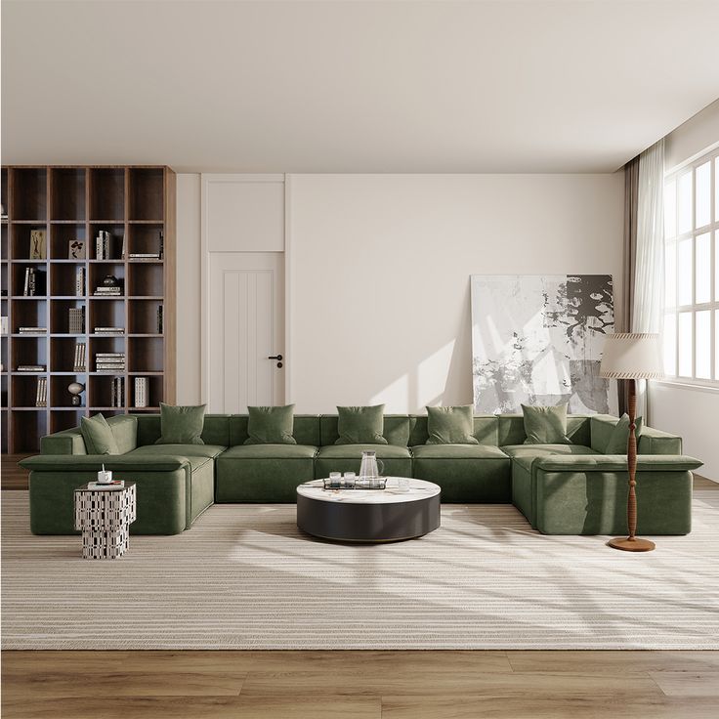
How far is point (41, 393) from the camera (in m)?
8.875
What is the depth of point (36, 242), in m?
8.828
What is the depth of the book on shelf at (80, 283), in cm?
882.8
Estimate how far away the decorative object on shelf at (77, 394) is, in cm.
886.7
